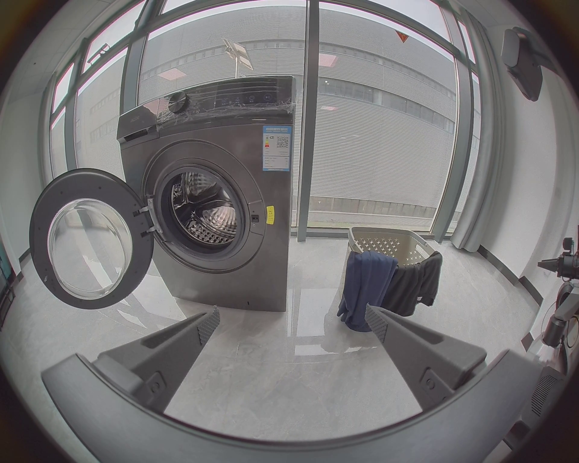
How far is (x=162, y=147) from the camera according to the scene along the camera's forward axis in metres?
0.339

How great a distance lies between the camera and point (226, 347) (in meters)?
0.505

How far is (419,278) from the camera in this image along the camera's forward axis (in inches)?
18.55

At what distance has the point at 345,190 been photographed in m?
1.196

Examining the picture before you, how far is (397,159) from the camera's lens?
1056 millimetres

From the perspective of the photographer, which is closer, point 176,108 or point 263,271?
point 176,108

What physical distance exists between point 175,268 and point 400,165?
5.420 ft

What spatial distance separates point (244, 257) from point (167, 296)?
1.936 ft

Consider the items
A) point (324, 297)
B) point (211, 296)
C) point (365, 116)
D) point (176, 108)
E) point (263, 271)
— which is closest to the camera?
point (176, 108)

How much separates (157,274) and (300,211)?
105.4cm

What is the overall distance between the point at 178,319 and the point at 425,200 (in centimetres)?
208.9

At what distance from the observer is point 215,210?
73.4 cm

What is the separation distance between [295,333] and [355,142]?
4.131 feet

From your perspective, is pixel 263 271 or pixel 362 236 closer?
pixel 263 271

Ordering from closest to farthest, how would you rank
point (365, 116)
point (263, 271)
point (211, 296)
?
point (263, 271) < point (211, 296) < point (365, 116)

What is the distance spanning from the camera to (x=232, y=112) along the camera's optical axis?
30.0cm

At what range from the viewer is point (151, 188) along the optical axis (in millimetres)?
404

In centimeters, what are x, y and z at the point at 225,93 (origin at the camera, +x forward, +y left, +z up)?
(27.8, 15.0, 32.6)

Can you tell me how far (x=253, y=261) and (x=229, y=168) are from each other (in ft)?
0.977

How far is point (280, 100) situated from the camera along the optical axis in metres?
0.286

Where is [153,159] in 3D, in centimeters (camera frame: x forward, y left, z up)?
(35.4, 40.9, 21.8)

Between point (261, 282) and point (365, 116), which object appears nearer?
point (261, 282)

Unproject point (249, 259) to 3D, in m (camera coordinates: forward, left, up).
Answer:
(0.515, 0.133, -0.094)
